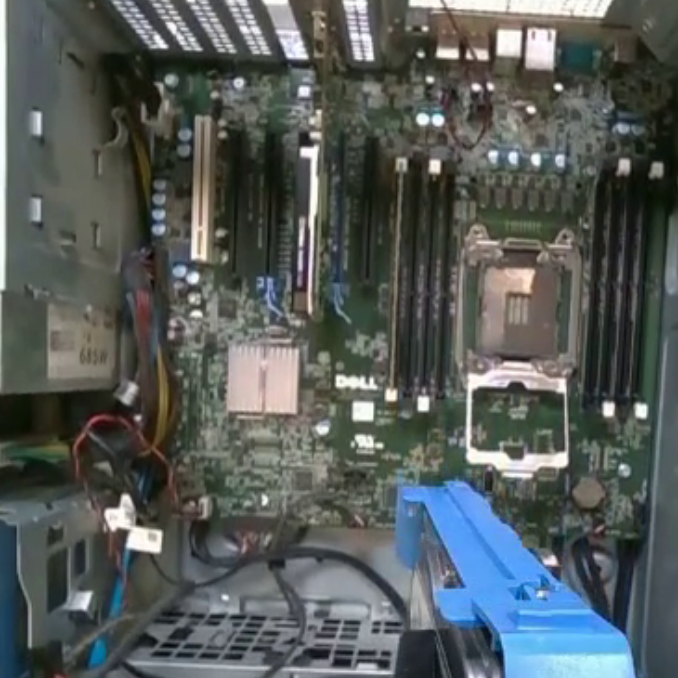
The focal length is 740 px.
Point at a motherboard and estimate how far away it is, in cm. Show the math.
Location: (415, 253)
Endpoints: (167, 273), (660, 299)
Size in the image = sqrt((660 - 167)^2 + (299 - 273)^2) = 494 px
True size: about 31.2 cm
Depth = focal length * true size / size in the image = 740 * 31.2 / 494 = 46.7 cm
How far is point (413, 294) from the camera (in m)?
0.466
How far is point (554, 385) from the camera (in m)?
0.466
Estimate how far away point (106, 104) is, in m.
0.407
